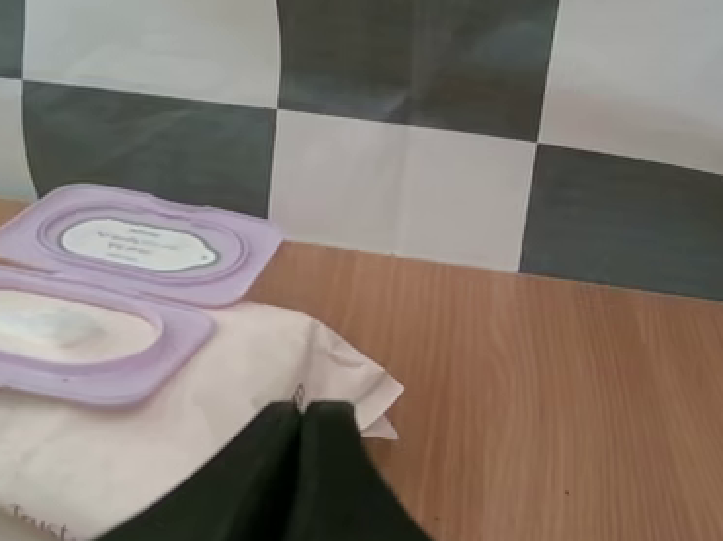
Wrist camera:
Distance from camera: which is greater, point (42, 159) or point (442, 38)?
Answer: point (42, 159)
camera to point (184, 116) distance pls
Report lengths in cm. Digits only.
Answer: 45.9
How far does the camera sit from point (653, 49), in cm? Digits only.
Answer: 38.2
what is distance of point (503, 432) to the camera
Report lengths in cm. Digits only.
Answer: 34.0
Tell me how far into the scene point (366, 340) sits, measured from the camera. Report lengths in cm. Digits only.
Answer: 39.1
